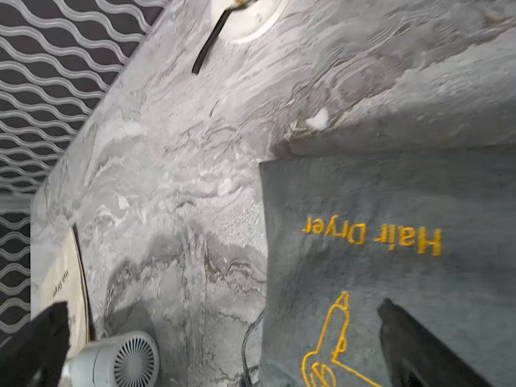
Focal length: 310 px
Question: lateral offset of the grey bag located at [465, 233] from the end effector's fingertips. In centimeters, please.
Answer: right: 11.6 centimetres

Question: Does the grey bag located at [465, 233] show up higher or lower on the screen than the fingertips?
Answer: higher

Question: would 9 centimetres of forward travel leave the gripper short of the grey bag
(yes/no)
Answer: no

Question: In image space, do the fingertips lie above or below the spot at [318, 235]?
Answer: below

